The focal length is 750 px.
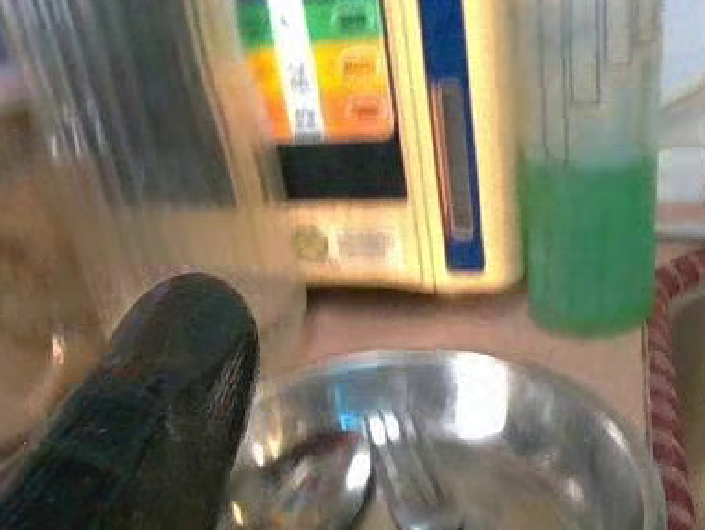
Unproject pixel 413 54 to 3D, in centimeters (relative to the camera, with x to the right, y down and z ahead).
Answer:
(2.6, -8.8, 31.0)

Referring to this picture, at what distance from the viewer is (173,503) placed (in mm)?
75

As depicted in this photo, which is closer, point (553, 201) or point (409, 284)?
point (553, 201)

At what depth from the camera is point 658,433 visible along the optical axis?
26.1 centimetres

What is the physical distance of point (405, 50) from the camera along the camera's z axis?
1.018 ft

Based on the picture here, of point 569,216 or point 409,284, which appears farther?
point 409,284

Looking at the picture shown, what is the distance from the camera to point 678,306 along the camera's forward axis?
371 millimetres

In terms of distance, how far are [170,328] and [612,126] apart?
0.247m

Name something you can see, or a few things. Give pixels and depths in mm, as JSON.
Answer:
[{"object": "spoon", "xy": [291, 495], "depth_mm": 245}, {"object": "fork", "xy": [422, 499], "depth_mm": 245}]

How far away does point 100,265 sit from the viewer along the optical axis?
32.1 centimetres

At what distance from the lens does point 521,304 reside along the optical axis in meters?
0.362

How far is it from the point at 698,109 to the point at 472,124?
0.214 metres

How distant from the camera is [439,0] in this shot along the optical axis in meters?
0.298

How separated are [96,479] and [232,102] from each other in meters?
0.277

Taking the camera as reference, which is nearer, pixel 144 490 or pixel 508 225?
pixel 144 490

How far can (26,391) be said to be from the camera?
0.995 ft

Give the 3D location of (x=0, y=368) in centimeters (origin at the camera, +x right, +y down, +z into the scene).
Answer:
(-13.3, 4.0, 29.6)

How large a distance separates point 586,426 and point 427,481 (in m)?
0.058
